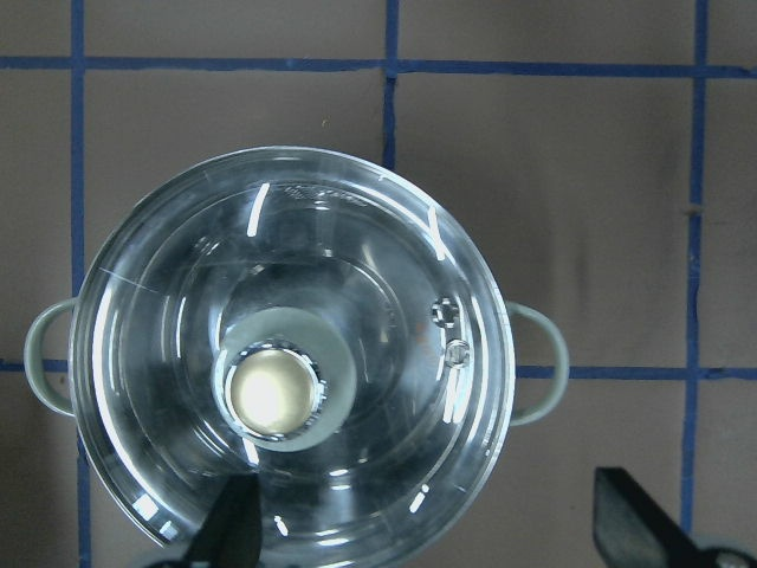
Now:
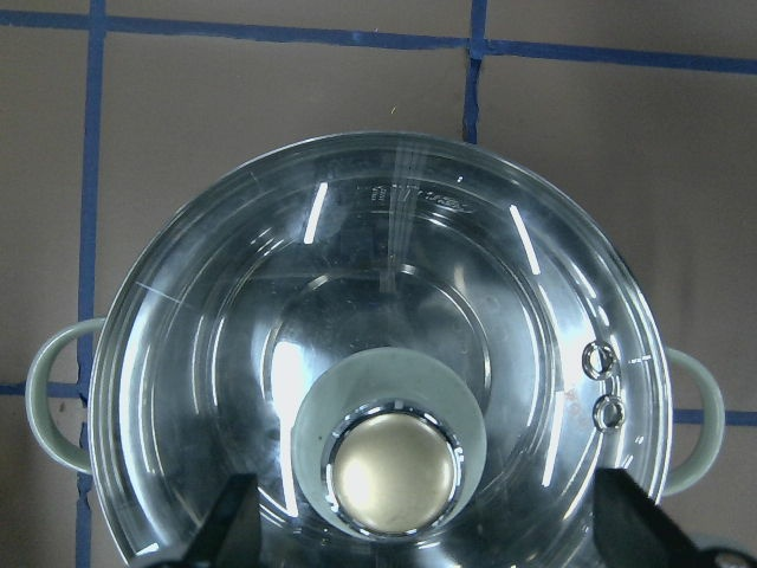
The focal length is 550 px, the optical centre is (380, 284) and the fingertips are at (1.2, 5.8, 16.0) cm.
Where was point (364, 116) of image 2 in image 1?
[301, 128]
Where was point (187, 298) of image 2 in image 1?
[146, 281]
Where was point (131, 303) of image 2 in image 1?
[98, 285]
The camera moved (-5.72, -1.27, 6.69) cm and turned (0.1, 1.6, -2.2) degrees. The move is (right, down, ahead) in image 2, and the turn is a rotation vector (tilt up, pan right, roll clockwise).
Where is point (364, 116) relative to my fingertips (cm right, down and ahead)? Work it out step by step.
Match in image 1: (301, 128)
Lens distortion: small
Without the rotation = (301, 128) rotated by (-0.1, -1.6, 2.2) degrees = (291, 125)
Disparity in x = 291 - 364 = -73 px
Pixels from centre = 291 - 380 = -89 px
Depth = (focal length * move right - pixels from centre * move ahead) / disparity = (550 * (-5.72) - (-89) * 6.69) / (-73) = (-3146 - (-595.41)) / (-73) = -2550.59 / (-73) = 34.9 cm
Right of the camera = (x - centre x) * depth / focal length = (364 - 380) * 34.9 / 550 = -1.0 cm
Down from the camera = (y - centre y) * depth / focal length = (116 - 284) * 34.9 / 550 = -10.7 cm
From the fingertips = (right, down, depth) - fingertips = (-1.0, -10.7, 34.9) - (1.2, 5.8, 16.0) = (-2.2, -16.5, 18.9) cm
Is that point where the fingertips would close? no
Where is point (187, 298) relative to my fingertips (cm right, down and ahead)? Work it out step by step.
Match in image 1: (146, 281)
Lens distortion: small
Without the rotation = (146, 281) rotated by (-0.1, -1.6, 2.2) degrees = (128, 273)
Disparity in x = 128 - 187 = -59 px
Pixels from centre = 128 - 380 = -252 px
Depth = (focal length * move right - pixels from centre * move ahead) / disparity = (550 * (-5.72) - (-252) * 6.69) / (-59) = (-3146 - (-1685.88)) / (-59) = -1460.12 / (-59) = 24.7 cm
Right of the camera = (x - centre x) * depth / focal length = (187 - 380) * 24.7 / 550 = -8.7 cm
Down from the camera = (y - centre y) * depth / focal length = (298 - 284) * 24.7 / 550 = 0.6 cm
From the fingertips = (right, down, depth) - fingertips = (-8.7, 0.6, 24.7) - (1.2, 5.8, 16.0) = (-9.9, -5.2, 8.7) cm
Is that point where the fingertips would close? no
